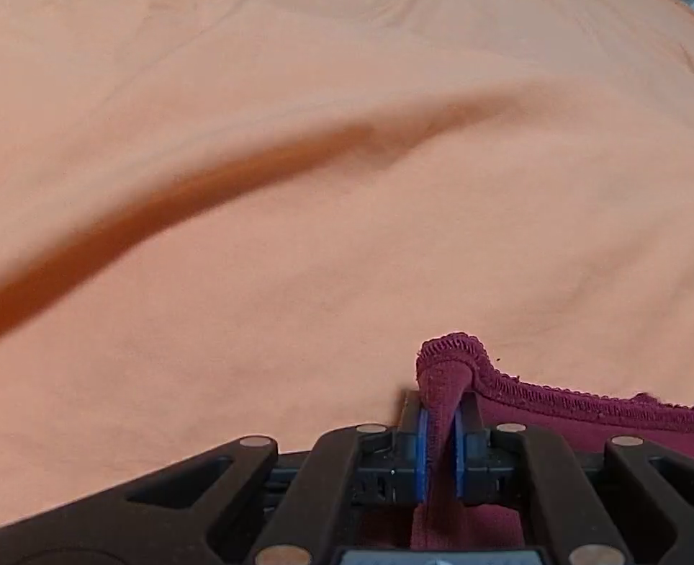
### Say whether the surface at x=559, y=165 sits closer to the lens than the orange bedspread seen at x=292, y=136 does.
nope

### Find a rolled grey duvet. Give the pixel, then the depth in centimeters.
I can't tell, because I don't see any rolled grey duvet.

